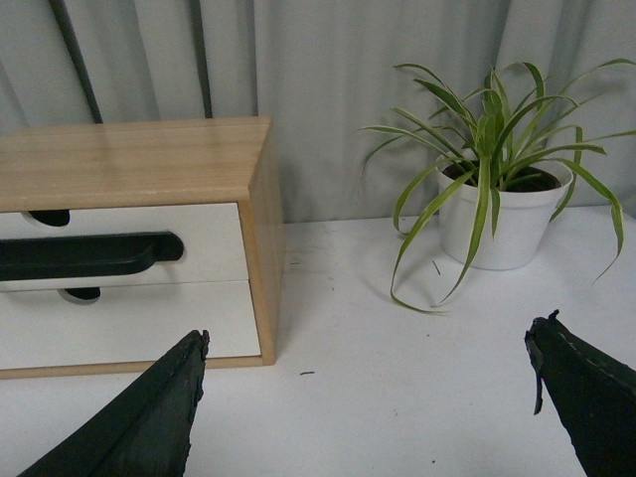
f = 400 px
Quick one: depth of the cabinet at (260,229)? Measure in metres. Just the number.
0.376
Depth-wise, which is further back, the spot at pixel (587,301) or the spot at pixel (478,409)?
spot at pixel (587,301)
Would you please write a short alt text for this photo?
A wooden cabinet with white fronts and a leafy green plant stand on a white surface before a pale curtain.
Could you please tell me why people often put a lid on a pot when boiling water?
A lid keeps the heat in, so the water boils sooner and less energy is used.
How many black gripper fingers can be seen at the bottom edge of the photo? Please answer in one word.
Two
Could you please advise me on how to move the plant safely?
Hold it by the sides of its pot and keep it upright, taking care not to pull or bend the long leaves.
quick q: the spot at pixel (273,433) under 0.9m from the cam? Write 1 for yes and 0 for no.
1
